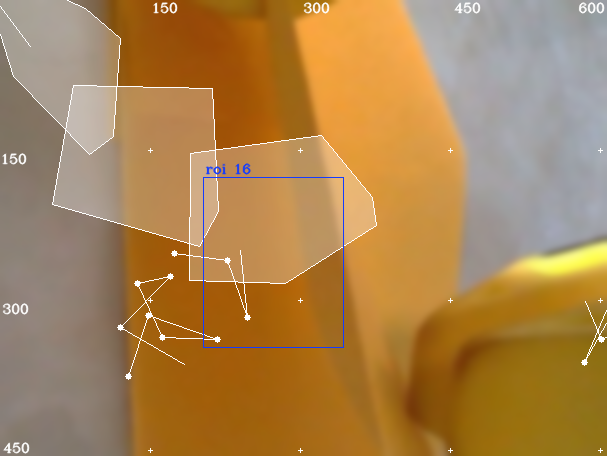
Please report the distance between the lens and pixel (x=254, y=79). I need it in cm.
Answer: 10.1
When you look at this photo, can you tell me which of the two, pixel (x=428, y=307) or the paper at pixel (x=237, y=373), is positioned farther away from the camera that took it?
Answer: pixel (x=428, y=307)
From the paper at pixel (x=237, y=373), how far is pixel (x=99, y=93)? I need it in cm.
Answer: 4.9
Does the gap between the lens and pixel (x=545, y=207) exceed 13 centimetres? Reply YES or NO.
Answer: YES.
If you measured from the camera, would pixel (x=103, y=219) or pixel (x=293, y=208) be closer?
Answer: pixel (x=103, y=219)
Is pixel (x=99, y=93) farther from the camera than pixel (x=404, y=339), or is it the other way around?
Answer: pixel (x=404, y=339)
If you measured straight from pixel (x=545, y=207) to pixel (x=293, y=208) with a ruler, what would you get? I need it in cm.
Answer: 11.9
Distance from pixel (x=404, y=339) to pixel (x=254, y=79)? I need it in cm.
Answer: 7.2
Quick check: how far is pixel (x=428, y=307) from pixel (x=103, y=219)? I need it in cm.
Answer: 8.6
